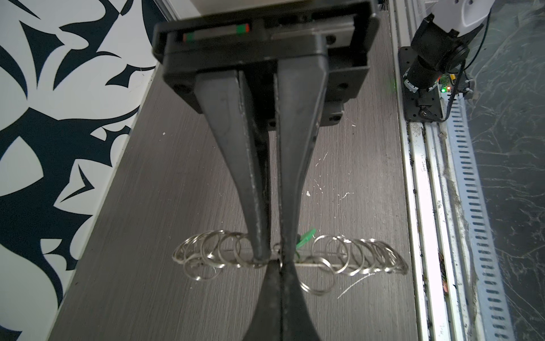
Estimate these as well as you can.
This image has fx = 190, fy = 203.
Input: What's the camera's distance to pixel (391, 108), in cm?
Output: about 44.3 centimeters
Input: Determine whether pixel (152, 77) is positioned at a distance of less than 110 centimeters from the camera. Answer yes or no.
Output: yes
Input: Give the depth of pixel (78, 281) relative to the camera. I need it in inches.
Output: about 16.9 inches
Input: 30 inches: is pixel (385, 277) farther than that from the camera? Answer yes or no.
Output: no
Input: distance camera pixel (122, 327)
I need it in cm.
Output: about 38.1 centimeters
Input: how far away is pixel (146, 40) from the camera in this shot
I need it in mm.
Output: about 622 millimeters
